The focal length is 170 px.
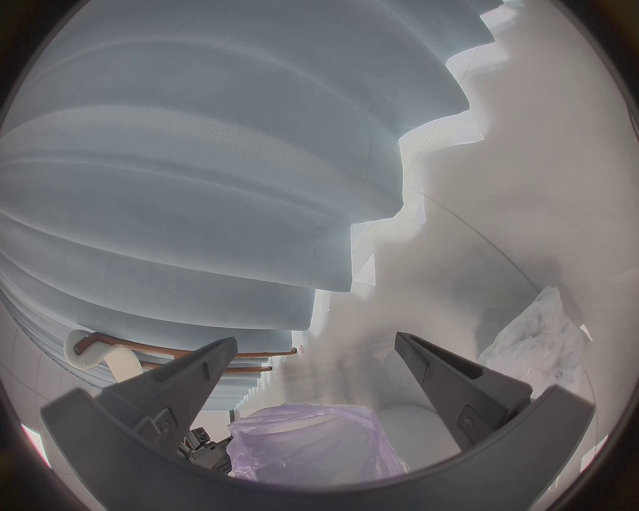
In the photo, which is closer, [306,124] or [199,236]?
[306,124]

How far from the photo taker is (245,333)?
0.482 m

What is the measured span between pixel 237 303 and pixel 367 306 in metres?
0.288

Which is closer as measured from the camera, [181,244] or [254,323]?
[181,244]

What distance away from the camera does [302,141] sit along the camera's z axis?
0.159 meters

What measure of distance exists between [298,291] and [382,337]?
0.783 feet

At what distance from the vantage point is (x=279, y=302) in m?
0.416

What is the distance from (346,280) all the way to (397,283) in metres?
0.095

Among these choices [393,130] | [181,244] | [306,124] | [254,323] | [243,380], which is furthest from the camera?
[243,380]

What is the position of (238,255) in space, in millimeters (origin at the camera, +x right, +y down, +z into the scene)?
(-113, -1, 226)

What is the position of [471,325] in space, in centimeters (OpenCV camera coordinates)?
(18.7, 8.5, 15.7)

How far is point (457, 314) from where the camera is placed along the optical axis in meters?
0.176

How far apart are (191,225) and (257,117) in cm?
16.3

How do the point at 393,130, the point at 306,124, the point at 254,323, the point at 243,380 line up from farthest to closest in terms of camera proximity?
1. the point at 243,380
2. the point at 254,323
3. the point at 393,130
4. the point at 306,124

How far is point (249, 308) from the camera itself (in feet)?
1.246

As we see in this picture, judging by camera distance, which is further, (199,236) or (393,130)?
(393,130)

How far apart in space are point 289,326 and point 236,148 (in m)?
0.411

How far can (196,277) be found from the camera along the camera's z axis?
1.059 ft

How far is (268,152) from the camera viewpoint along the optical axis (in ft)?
0.544

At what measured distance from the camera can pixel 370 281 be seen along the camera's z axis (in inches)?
12.78

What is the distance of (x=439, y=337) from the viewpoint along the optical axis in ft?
0.626

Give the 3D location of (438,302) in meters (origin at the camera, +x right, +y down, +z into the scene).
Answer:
(0.165, 0.065, 0.203)

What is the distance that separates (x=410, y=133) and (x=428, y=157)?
0.077m
